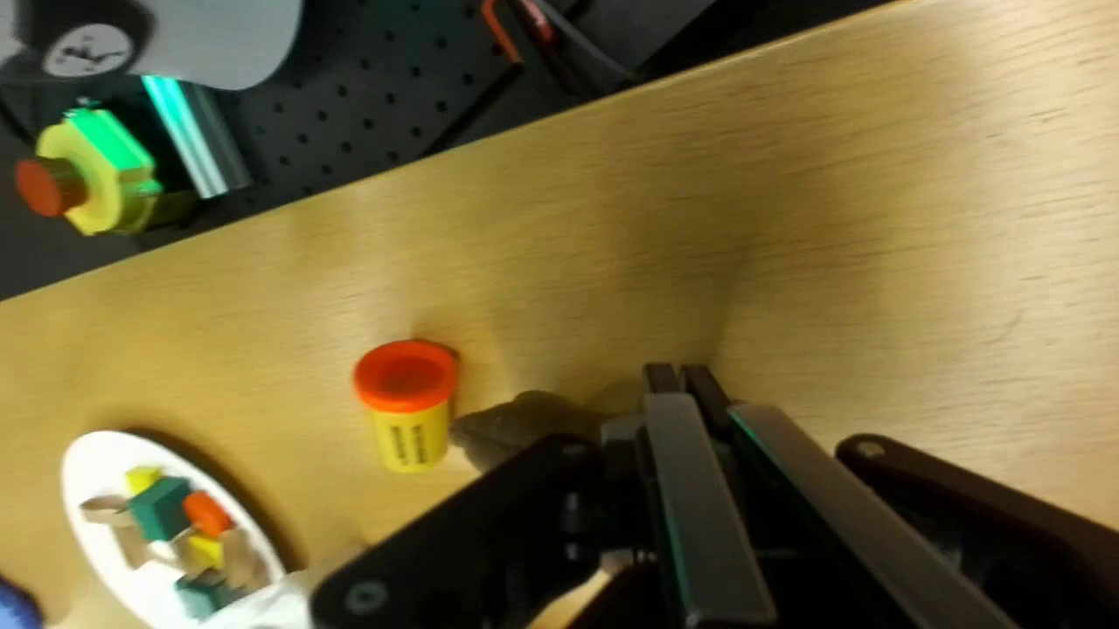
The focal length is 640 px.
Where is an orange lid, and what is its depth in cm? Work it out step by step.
Location: (406, 374)
Edge pixels: (353, 376), (456, 376)
Span in pixels = 456 - 353 = 103 px
True span: about 4.8 cm
Depth = focal length * true span / span in pixels = 640 * 4.8 / 103 = 29.8 cm
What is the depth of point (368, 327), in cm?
34.4
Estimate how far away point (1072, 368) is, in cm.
22.9
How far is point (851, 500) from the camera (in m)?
0.097
